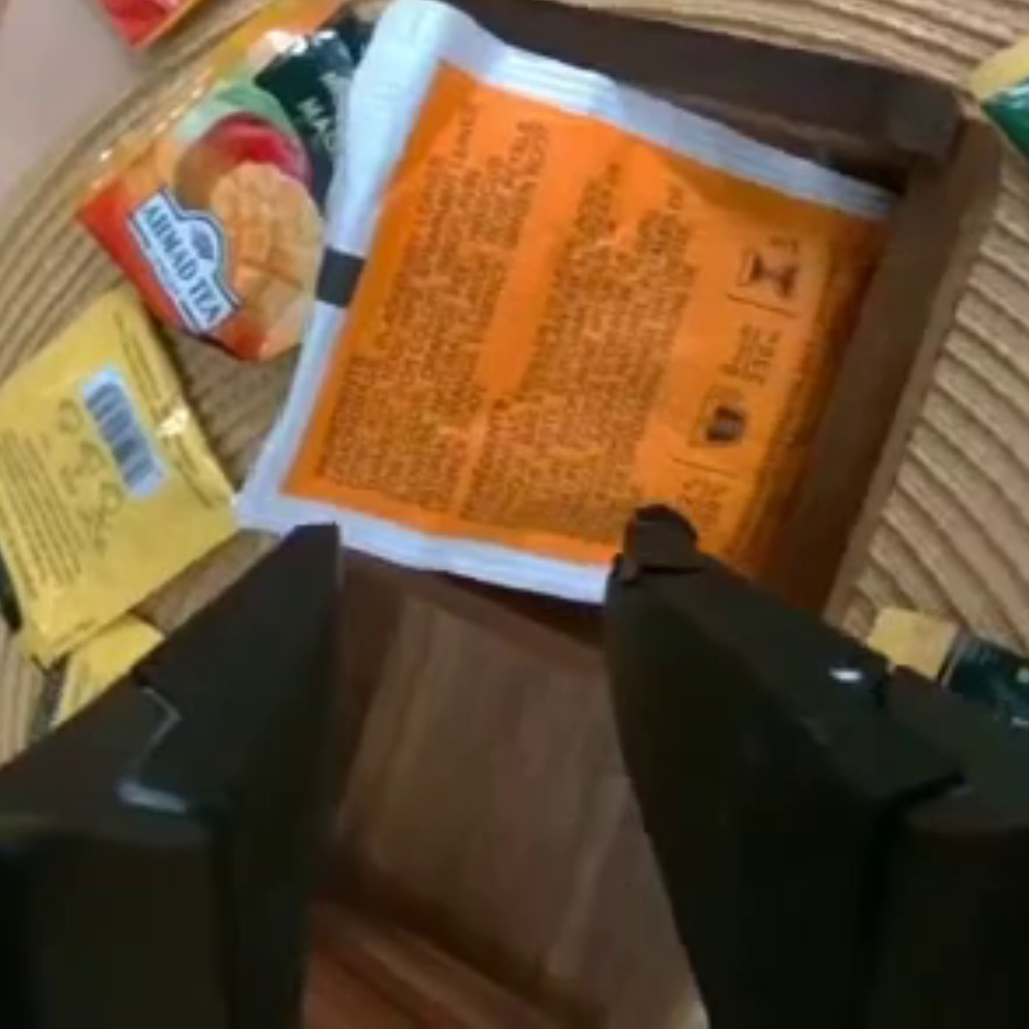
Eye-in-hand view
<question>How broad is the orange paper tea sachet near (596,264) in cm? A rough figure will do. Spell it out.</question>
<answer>seven centimetres</answer>
